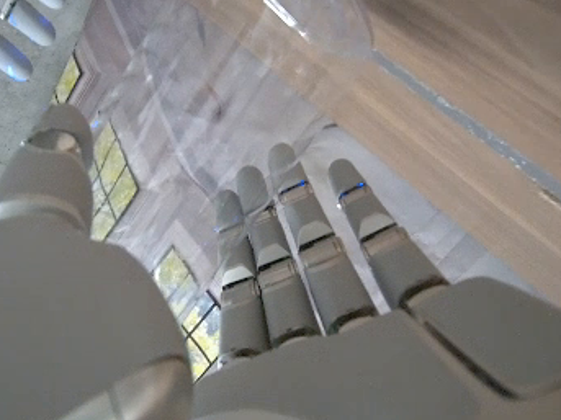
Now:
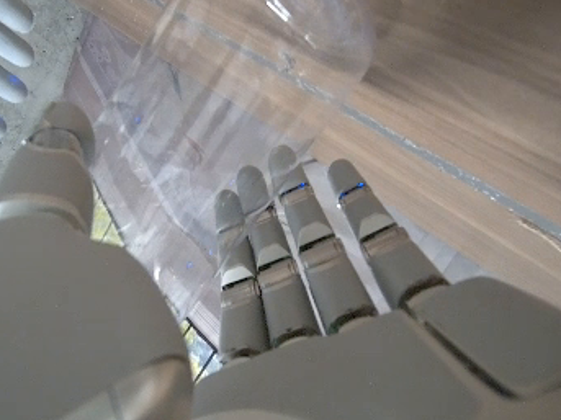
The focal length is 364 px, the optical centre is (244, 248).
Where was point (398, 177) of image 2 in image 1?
[421, 143]
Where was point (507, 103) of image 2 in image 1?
[559, 48]
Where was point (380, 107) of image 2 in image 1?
[418, 56]
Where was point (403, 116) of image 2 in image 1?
[441, 68]
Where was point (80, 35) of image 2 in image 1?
out of view
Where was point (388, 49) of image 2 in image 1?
out of view
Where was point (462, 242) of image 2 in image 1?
[474, 221]
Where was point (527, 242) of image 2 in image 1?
[543, 219]
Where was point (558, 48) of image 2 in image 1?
out of view
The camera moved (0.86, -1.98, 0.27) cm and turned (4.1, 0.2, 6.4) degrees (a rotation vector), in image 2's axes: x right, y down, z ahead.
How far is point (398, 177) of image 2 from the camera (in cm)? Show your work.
In image 1: (421, 143)
Lens distortion: small, but non-square pixels can throw off triangulation
Estimated depth ≈ 31.8 cm
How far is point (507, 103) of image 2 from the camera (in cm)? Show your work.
In image 1: (559, 48)
Lens distortion: small, but non-square pixels can throw off triangulation
Estimated depth ≈ 13.5 cm
